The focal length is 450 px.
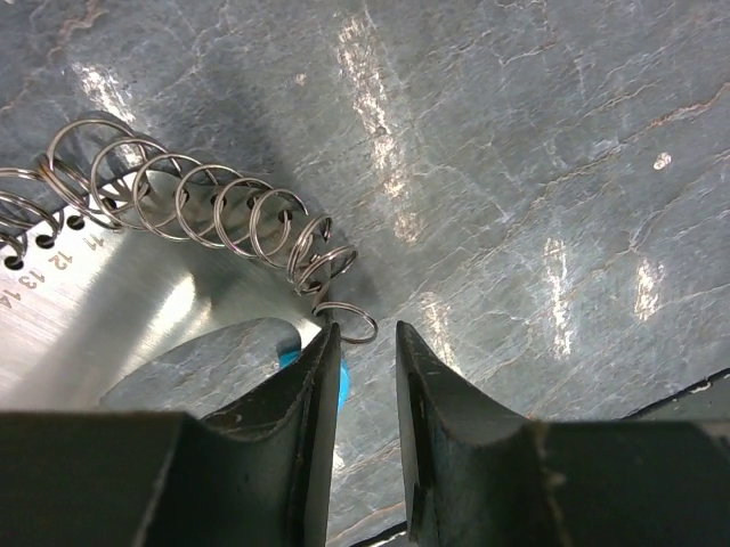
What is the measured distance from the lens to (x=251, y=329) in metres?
0.149

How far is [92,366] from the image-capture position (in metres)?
0.139

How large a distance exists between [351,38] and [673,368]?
235 mm

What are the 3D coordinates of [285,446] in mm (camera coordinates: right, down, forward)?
(-12, 25, 64)

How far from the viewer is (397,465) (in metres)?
0.209

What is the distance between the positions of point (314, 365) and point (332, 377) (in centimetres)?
2.3

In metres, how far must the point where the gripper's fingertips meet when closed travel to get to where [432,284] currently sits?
0.031

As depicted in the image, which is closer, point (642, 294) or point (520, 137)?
point (520, 137)

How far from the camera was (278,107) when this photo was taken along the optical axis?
0.387 feet

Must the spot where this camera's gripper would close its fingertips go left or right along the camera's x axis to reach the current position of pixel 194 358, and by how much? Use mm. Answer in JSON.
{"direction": "left", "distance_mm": 57}

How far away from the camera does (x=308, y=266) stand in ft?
0.459

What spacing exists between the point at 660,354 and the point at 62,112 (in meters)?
0.266

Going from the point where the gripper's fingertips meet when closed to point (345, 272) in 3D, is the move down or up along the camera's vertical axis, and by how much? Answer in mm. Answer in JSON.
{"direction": "up", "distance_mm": 19}

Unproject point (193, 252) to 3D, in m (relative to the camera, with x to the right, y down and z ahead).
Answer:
(-0.051, -0.006, 0.129)

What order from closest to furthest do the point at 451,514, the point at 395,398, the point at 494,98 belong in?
the point at 451,514
the point at 494,98
the point at 395,398

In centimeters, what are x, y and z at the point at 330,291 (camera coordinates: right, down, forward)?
(-1.4, 0.6, 15.1)

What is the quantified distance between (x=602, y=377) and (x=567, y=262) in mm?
82

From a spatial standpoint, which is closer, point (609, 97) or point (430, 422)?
point (430, 422)

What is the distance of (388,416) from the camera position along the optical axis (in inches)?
7.48

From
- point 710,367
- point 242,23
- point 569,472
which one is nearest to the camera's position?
point 569,472

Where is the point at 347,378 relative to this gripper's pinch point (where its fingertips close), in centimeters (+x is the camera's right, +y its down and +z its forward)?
(-0.7, 2.1, 1.9)

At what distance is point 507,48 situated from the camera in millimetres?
128

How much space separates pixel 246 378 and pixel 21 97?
0.338ft

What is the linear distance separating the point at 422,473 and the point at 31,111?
118mm

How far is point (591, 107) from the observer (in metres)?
0.145

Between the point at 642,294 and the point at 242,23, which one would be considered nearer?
the point at 242,23

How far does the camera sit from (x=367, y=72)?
0.394 ft
